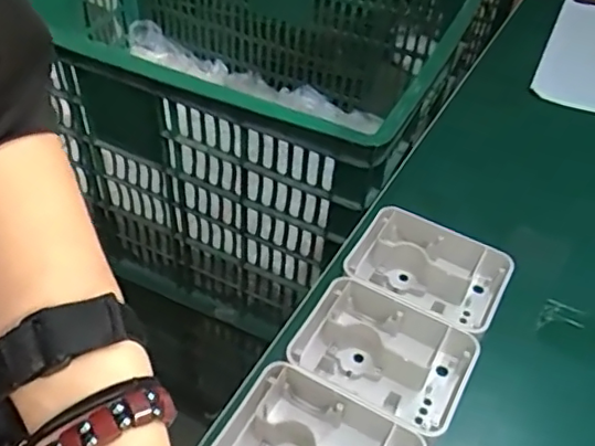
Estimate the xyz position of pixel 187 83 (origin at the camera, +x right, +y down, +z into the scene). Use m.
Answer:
(-0.113, -0.143, 0.639)

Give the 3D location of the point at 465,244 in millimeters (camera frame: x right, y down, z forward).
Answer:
(146, 19, 543)

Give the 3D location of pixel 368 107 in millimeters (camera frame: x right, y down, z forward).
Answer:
(117, -190, 1030)

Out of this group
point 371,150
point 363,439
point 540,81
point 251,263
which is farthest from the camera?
point 251,263

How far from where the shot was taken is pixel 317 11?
1.178m

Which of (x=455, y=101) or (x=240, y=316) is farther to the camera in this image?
(x=240, y=316)

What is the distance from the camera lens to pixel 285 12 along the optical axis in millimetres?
1262

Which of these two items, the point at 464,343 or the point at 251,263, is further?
the point at 251,263

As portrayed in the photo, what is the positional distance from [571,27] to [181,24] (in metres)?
0.686

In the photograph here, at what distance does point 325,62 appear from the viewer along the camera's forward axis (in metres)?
1.020

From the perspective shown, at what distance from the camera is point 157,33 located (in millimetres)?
1200

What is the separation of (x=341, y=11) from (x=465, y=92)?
1.414ft

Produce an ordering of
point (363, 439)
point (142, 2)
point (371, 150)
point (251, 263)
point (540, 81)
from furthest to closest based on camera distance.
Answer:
point (142, 2)
point (251, 263)
point (540, 81)
point (371, 150)
point (363, 439)

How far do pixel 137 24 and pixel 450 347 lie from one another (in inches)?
37.39

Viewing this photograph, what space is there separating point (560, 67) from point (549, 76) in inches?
1.54

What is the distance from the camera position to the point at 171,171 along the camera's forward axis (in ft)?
2.539

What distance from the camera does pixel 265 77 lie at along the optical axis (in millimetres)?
1118

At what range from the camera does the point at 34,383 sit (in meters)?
0.243

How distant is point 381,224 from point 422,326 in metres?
0.109

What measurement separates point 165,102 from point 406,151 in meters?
0.280

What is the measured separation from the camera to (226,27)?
1132 mm

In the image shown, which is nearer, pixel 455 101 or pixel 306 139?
pixel 306 139

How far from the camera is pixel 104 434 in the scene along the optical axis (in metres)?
0.227
